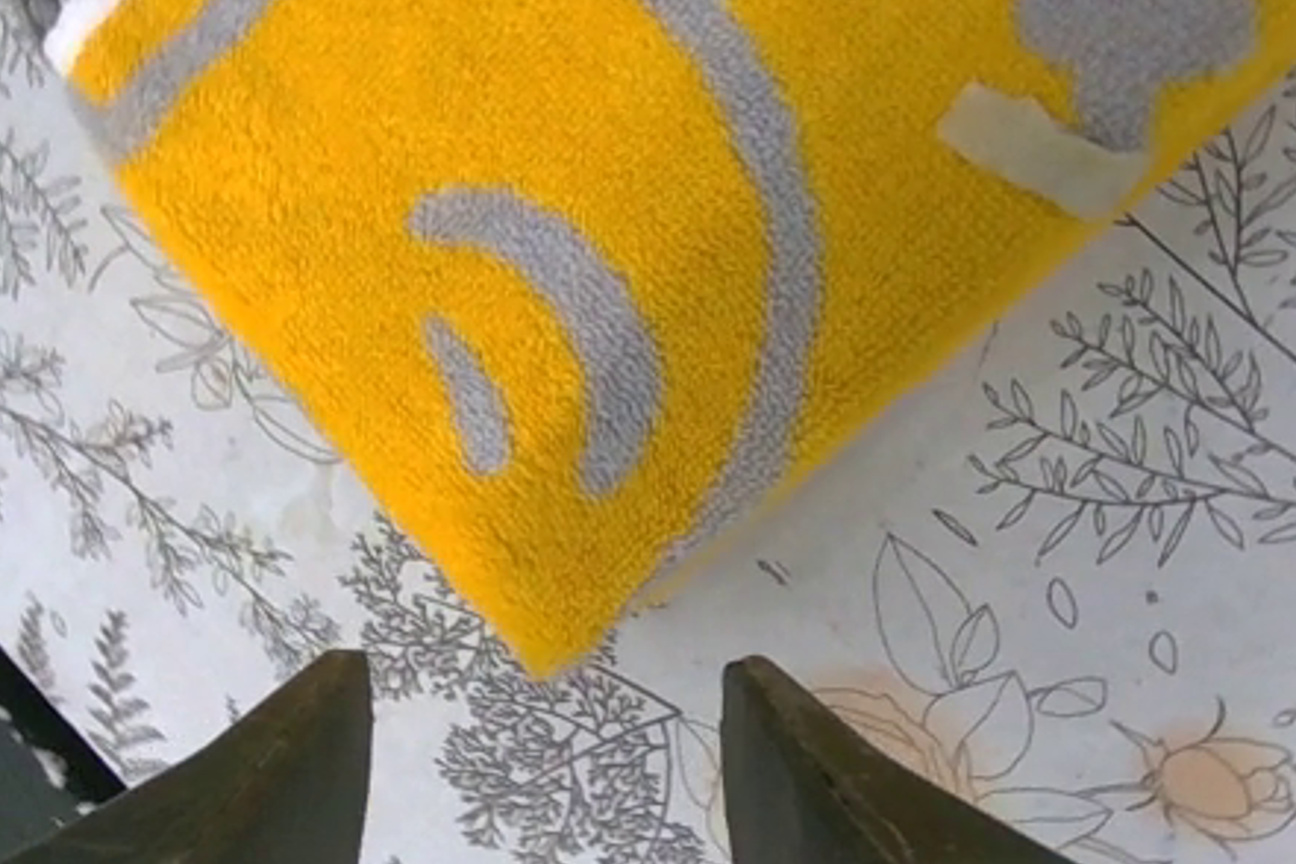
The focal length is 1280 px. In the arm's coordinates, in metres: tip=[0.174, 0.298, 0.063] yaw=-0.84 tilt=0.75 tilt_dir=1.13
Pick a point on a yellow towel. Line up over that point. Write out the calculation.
Yellow towel: pixel (618, 107)
Where the gripper would land: (634, 596)
Gap right in the image ≈ -0.004 m
Gap up in the image ≈ 0.068 m
Image right, in the arm's axes = (cos(yaw), sin(yaw)) = (cos(-0.84), sin(-0.84)) = (0.667, -0.745)
Image up, in the arm's axes = (-sin(yaw), cos(yaw)) = (0.745, 0.667)
Move = gap right * image right + gap up * image up = -0.004 * (0.667, -0.745) + 0.068 * (0.745, 0.667) = (0.048, 0.048) m
New position = tip + move = (0.174, 0.298) + (0.048, 0.048) = (0.222, 0.346) m
Length of the move = sqrt(0.048^2 + 0.048^2) = 0.068 m
Lined up before moving (within 0.02 m)? 0.068 >= 0.02, so no
